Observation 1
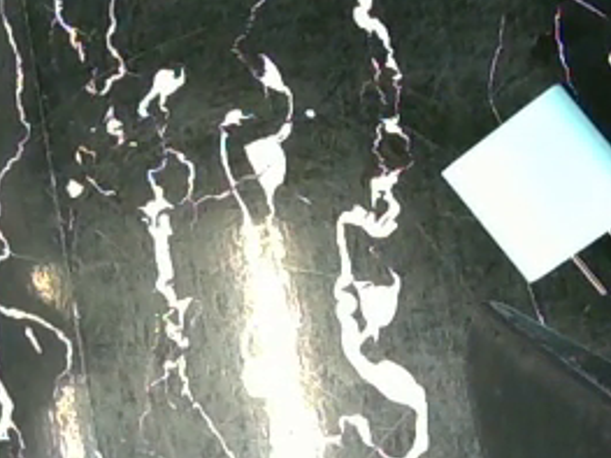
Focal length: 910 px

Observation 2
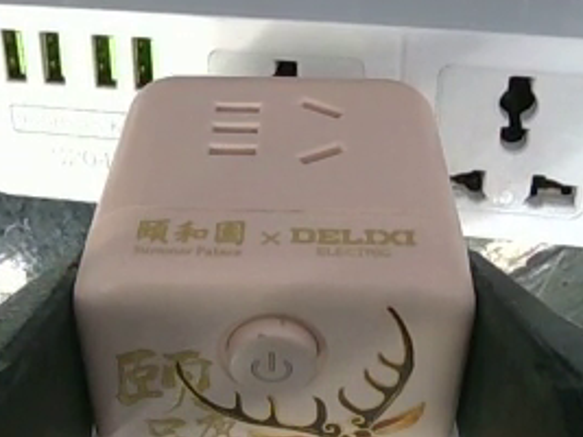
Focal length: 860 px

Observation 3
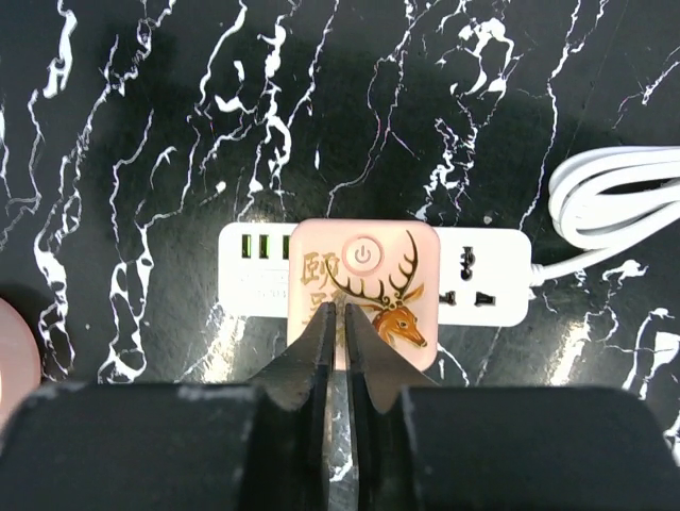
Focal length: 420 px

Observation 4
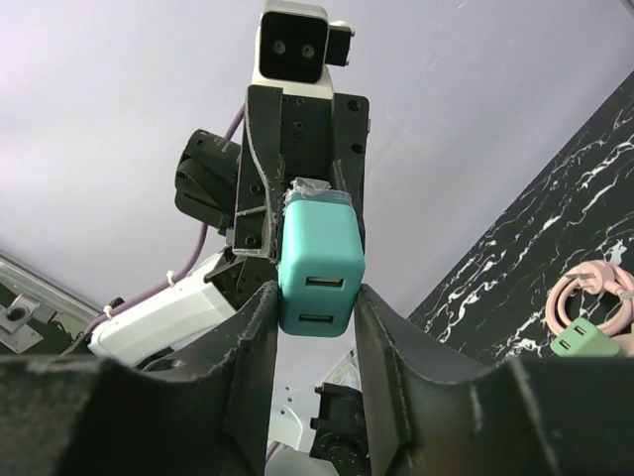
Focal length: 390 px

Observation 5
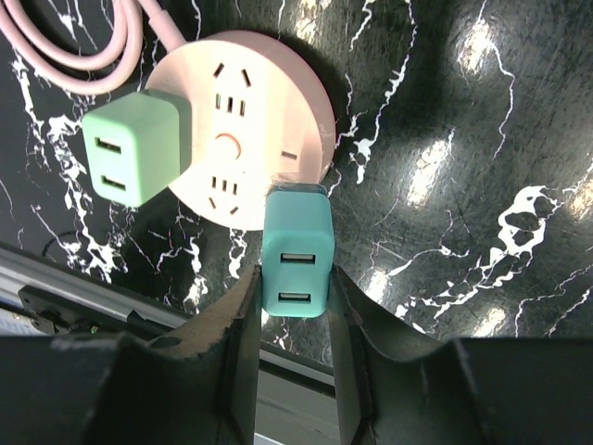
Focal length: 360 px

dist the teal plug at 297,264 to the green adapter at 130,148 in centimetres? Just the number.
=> 8.3
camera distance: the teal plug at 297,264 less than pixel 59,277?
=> yes
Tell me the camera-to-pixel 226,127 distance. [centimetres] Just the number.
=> 17.8
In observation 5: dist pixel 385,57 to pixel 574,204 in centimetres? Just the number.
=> 11.8
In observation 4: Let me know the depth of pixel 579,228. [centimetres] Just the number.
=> 51.1
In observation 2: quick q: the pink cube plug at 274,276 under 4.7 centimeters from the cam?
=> no
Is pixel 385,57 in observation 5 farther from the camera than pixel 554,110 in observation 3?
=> no
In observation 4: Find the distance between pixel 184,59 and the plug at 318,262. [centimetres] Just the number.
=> 60.9
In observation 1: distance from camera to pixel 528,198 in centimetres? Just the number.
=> 27.0
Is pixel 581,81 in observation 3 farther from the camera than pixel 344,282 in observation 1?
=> no
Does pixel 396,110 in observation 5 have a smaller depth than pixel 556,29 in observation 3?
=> yes
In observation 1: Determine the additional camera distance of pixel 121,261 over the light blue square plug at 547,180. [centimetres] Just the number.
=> 7.6
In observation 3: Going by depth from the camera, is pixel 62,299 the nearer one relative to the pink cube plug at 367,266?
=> no
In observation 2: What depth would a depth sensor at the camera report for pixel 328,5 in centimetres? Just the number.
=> 18.5
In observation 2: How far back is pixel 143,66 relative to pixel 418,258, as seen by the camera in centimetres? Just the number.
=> 7.4
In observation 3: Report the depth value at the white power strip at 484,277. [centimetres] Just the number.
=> 20.6
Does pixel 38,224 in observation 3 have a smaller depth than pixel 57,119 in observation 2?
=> no
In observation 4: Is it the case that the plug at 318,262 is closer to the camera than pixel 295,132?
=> yes
